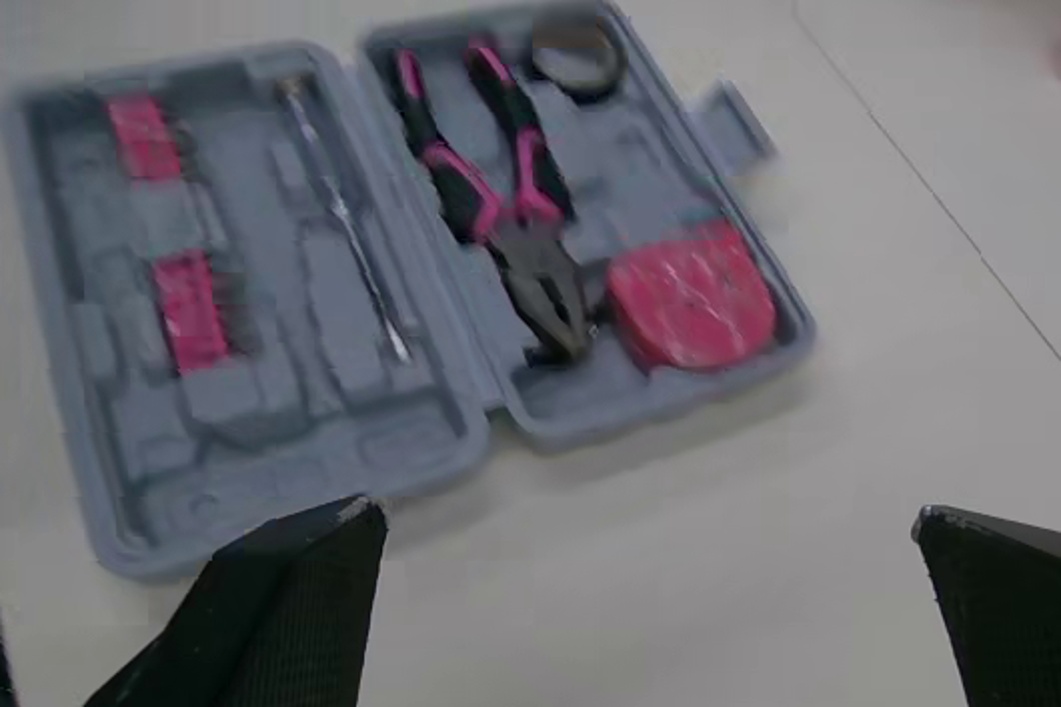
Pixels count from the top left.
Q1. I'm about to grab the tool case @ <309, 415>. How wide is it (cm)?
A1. 24.4cm

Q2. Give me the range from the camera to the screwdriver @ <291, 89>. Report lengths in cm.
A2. 29.8cm

